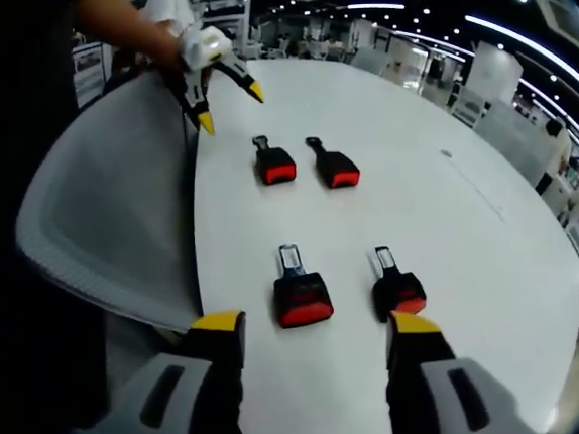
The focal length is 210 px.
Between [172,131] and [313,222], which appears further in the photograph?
[172,131]

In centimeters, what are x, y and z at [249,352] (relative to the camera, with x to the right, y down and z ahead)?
(-3.9, 12.4, 16.5)

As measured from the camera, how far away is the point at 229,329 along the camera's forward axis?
0.08 meters

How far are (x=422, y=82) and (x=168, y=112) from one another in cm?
585.7

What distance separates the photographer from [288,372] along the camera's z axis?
6.05 inches

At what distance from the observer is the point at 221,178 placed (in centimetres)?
32.4

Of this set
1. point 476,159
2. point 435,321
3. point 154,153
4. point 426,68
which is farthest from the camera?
point 426,68

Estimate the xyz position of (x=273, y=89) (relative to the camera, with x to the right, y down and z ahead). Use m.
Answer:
(-0.065, -0.470, 0.685)

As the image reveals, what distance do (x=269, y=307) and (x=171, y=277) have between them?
114mm

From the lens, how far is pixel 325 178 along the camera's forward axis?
0.32m

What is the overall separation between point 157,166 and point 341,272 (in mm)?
288

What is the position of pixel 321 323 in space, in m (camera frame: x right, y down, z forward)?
(0.029, 0.103, 0.187)

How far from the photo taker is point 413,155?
41.7cm

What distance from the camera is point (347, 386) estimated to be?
5.66 inches

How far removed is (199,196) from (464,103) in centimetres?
336.3

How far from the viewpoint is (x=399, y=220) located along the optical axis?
281 millimetres

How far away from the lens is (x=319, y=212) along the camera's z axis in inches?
11.12

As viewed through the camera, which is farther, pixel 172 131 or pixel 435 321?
pixel 172 131

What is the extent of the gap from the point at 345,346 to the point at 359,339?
1.6 centimetres

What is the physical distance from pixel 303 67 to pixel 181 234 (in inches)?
52.20

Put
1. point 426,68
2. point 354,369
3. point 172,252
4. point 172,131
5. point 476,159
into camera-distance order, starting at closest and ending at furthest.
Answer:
point 354,369 < point 172,252 < point 172,131 < point 476,159 < point 426,68

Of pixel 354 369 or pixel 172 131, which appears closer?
pixel 354 369

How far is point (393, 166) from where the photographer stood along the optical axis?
0.38 m
